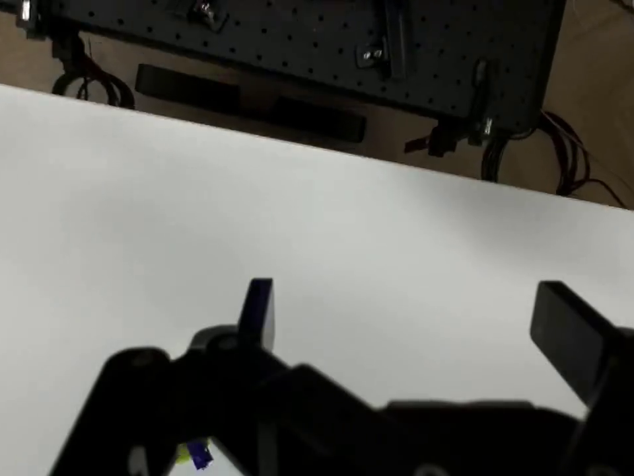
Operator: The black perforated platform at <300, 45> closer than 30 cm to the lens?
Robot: No
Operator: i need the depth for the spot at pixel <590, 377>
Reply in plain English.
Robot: Estimated at 12.8 cm.
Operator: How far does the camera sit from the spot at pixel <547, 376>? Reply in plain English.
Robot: 68.6 cm from the camera.
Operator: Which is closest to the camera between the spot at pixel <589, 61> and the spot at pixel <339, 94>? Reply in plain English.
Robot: The spot at pixel <339, 94> is closer to the camera.
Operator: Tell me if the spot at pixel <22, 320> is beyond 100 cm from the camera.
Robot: No
